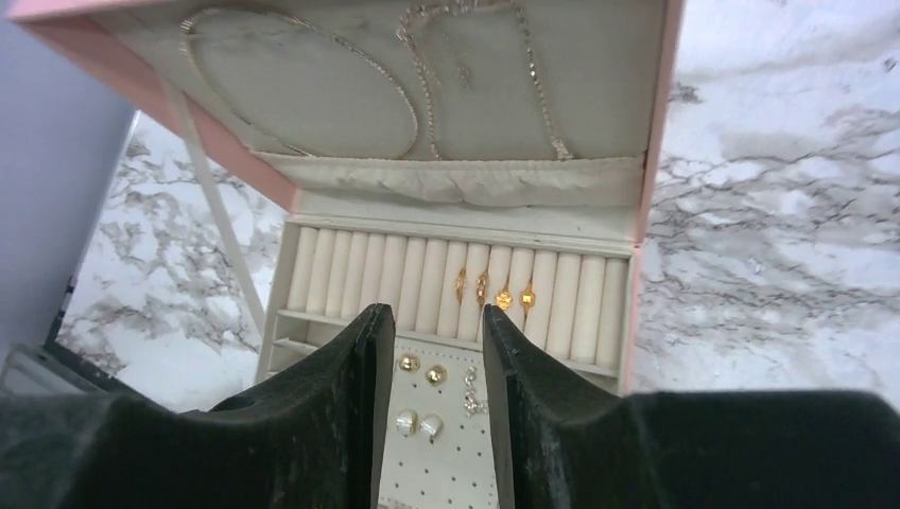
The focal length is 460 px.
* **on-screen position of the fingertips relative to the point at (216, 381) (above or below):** above
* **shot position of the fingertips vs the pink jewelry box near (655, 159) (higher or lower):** lower
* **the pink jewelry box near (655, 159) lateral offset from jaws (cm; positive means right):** 8.5
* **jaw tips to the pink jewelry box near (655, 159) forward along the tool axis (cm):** 6.3
